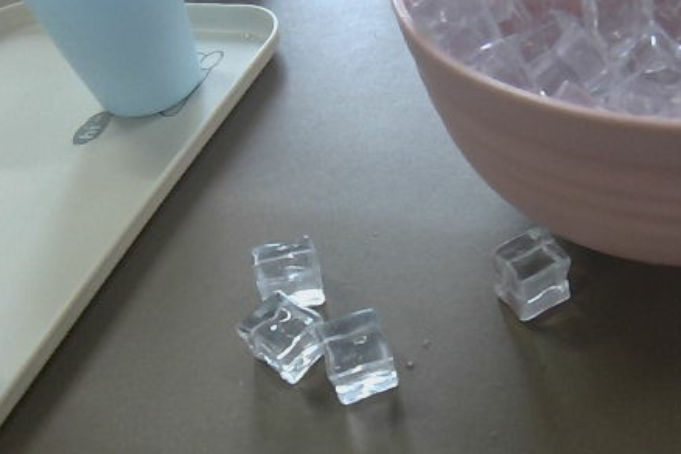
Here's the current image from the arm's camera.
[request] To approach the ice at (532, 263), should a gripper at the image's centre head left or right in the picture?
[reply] right
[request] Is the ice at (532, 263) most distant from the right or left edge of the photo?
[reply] left
